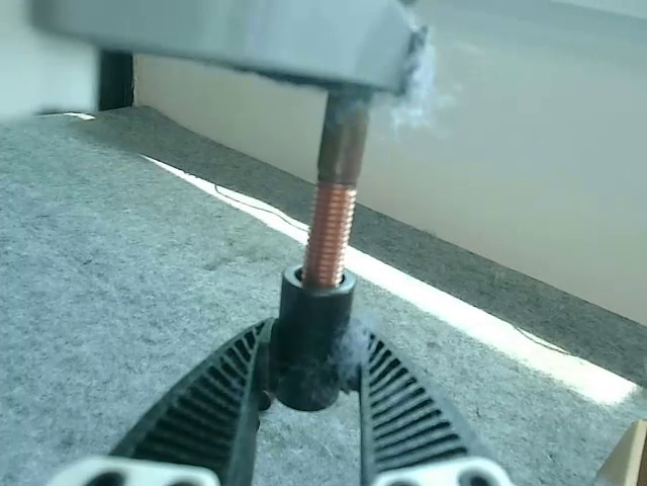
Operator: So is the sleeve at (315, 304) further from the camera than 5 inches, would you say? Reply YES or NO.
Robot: NO
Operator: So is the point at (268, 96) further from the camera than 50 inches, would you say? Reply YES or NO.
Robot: NO
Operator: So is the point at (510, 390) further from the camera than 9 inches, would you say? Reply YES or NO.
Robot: YES
